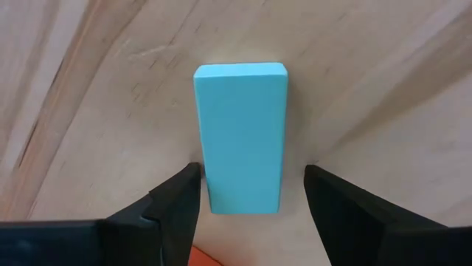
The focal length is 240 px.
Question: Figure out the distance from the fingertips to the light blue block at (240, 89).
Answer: The light blue block at (240, 89) is 0.048 meters away.

